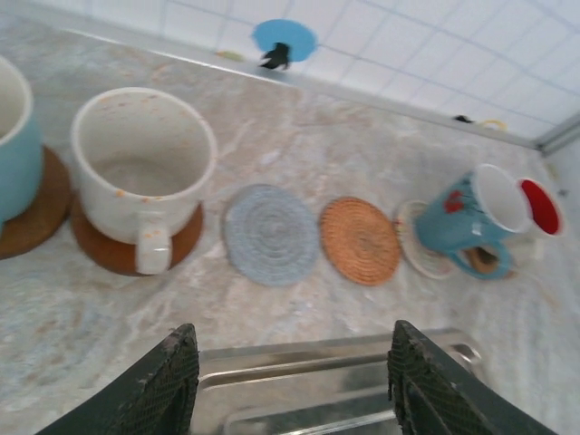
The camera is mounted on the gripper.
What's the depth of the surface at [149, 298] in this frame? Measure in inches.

about 11.5 inches

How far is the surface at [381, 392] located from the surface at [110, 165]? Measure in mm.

about 326 millimeters

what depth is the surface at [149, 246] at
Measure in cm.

about 21.3 centimeters

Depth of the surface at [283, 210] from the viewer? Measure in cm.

about 37.8 centimeters

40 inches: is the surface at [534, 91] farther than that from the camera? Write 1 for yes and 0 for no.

0

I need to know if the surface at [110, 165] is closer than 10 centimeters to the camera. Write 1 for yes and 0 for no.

0

